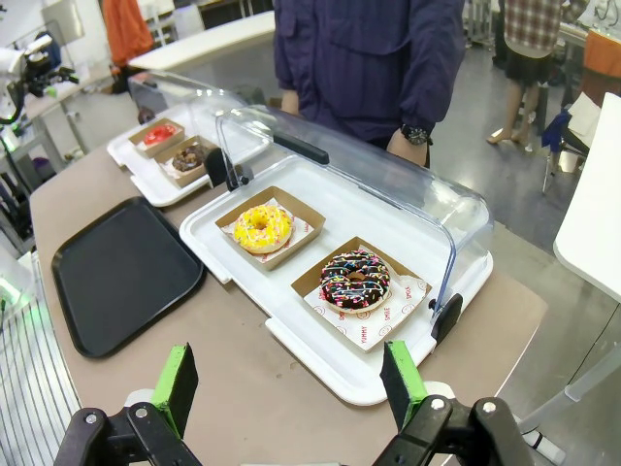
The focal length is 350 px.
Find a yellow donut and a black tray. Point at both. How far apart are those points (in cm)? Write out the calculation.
Yellow donut: pixel (264, 227), depth ~ 56.5 cm
Black tray: pixel (126, 269), depth ~ 57.4 cm
Offset in the image plane ~ 26.8 cm
Depth offset = 57.4 - 56.5 = 0.9 cm
Straight-line distance = sqrt(offset in the image plane**2 + depth offset**2) = sqrt(26.8**2 + 0.9**2) = 26.8 cm
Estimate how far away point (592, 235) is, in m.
0.51
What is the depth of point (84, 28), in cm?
339.4
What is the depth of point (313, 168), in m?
0.70
